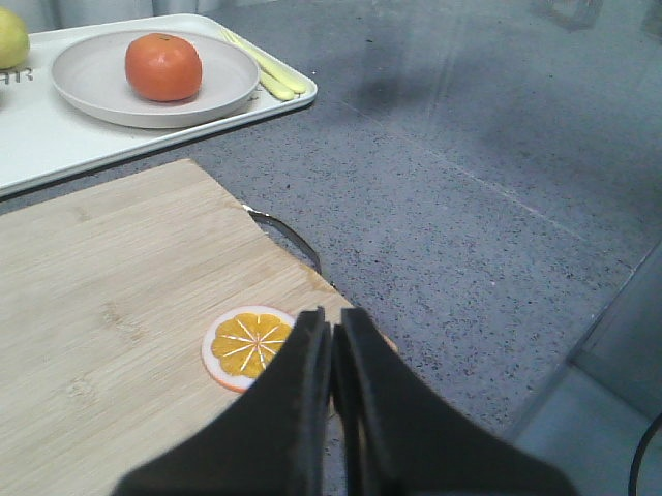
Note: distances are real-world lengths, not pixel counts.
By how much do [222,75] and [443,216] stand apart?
0.310 meters

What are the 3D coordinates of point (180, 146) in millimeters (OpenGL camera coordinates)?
(-139, 72, -466)

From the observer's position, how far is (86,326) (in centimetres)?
28.6

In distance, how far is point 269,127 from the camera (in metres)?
0.510

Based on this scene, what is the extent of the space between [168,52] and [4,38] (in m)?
0.161

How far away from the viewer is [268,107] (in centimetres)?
50.9

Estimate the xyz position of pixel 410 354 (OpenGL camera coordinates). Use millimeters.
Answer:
(48, -81, -315)

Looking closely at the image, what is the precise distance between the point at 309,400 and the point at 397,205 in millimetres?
361

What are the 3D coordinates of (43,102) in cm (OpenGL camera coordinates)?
(-27.5, 11.7, -48.8)

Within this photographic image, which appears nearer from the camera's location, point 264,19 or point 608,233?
point 608,233

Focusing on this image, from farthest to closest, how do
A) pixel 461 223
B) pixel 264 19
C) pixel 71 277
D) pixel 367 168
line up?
1. pixel 264 19
2. pixel 367 168
3. pixel 461 223
4. pixel 71 277

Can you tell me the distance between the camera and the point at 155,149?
1.464ft

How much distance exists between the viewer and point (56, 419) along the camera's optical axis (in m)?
0.244

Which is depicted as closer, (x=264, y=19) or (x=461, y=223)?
(x=461, y=223)

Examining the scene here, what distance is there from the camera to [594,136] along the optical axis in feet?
1.880

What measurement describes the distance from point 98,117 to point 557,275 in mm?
409

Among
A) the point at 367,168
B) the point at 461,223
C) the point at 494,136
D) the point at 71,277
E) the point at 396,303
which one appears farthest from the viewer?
the point at 494,136

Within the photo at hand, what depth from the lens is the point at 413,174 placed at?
473mm

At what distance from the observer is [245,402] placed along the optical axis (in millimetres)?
79

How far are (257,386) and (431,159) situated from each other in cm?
43.6

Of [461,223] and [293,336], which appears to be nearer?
[293,336]

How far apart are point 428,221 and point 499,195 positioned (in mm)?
86

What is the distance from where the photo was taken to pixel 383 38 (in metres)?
0.741
